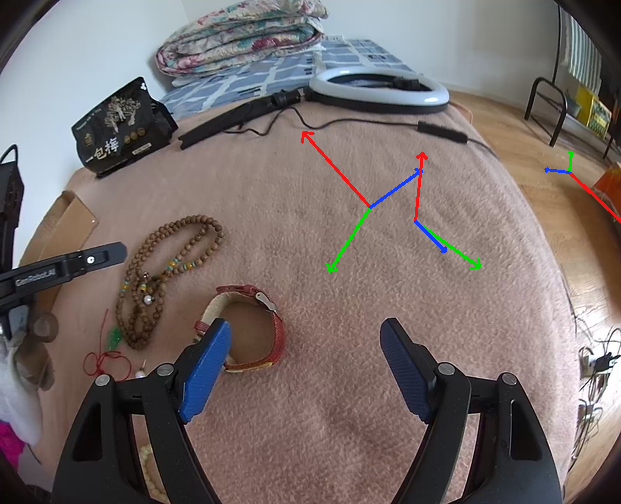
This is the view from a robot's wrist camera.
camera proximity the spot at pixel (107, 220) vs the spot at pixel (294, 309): the spot at pixel (294, 309)
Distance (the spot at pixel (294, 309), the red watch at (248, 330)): 3.4 cm
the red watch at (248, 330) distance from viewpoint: 15.3 cm
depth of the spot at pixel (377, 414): 11.4 cm
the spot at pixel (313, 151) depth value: 25.0 cm
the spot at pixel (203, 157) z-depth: 29.2 cm
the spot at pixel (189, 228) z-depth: 21.7 cm
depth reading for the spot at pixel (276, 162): 24.9 cm
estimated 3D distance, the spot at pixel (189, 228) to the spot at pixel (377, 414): 22.4 cm
